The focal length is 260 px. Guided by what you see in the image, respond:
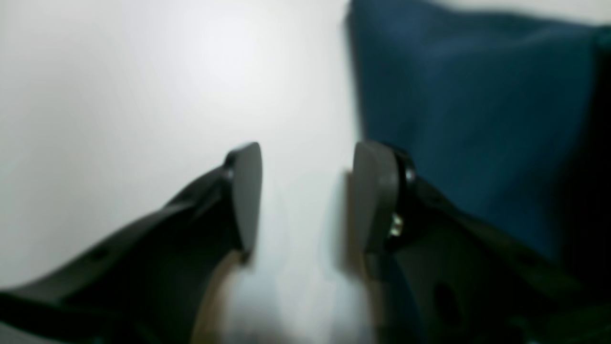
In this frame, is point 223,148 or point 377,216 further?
point 223,148

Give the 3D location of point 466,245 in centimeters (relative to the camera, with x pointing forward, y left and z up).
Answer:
(6.4, -3.8, -1.8)

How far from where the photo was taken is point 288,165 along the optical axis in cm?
12.4

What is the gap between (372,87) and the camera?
133 millimetres

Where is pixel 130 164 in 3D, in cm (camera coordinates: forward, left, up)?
(10.9, 7.6, 0.4)

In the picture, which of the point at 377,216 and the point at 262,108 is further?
the point at 262,108

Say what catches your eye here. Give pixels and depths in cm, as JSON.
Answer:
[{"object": "t-shirt", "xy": [477, 120], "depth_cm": 14.0}]

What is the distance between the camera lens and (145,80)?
0.367 feet

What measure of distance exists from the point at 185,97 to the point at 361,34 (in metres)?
0.09

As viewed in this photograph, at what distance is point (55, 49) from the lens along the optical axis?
0.10 m

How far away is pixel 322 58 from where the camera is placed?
0.13 meters

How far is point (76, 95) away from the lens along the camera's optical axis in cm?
10.6

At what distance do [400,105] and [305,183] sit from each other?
6.4 centimetres

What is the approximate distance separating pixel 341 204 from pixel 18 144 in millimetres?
138

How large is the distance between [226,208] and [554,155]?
0.18m

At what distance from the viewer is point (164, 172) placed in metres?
0.11

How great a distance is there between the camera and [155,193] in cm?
11.1
